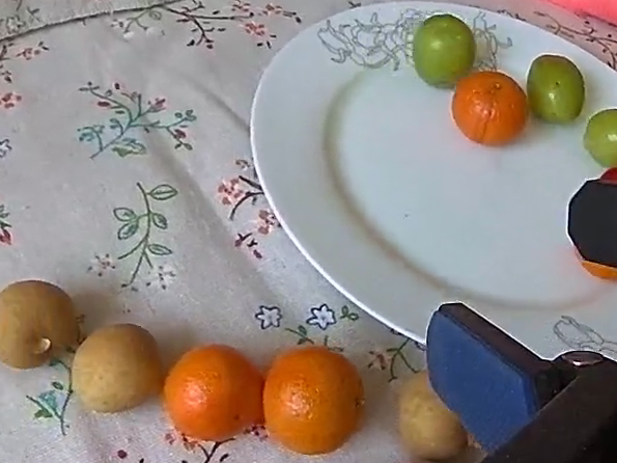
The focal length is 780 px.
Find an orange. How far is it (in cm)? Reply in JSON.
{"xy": [313, 389], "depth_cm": 21.1}
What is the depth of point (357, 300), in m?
0.245
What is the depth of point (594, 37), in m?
0.393
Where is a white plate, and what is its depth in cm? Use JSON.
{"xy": [412, 216], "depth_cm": 28.9}
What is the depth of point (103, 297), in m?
0.266
